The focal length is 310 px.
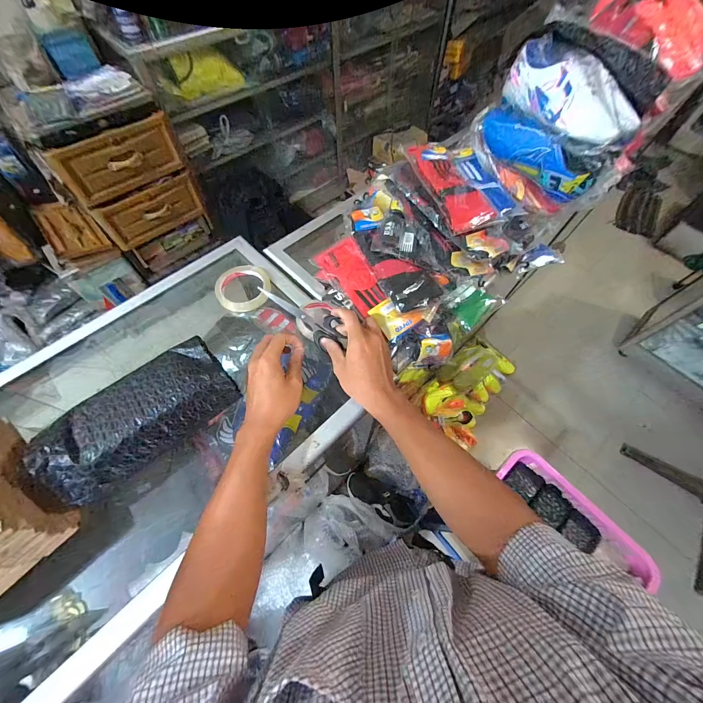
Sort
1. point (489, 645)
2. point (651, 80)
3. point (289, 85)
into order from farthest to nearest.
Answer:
point (289, 85), point (651, 80), point (489, 645)

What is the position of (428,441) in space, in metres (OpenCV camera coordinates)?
(0.105, 0.123, 0.419)

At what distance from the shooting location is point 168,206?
132.3 centimetres

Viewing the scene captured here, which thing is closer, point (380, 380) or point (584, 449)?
point (380, 380)

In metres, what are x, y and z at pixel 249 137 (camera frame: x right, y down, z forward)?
(-0.522, -1.099, 1.573)

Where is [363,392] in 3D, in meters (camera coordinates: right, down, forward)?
(0.017, 0.059, 0.434)

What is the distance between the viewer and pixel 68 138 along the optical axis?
3.310ft

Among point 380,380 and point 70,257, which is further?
point 70,257

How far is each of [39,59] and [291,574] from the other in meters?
1.906

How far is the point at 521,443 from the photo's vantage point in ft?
4.805

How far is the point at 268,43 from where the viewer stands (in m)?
1.392

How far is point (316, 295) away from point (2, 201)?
1587mm

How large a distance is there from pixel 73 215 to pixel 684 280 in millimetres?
3439

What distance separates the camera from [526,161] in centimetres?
65.4

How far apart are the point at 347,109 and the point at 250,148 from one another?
0.732 metres

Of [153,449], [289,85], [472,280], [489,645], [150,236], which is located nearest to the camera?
[489,645]

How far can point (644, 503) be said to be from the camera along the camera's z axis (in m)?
1.406

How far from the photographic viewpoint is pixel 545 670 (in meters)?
0.208

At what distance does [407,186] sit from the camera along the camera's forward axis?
0.570 metres

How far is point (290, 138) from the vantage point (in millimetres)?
1717

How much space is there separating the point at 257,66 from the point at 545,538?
6.457 feet

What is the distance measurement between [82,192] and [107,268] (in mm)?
318

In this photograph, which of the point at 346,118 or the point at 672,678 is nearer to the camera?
the point at 672,678
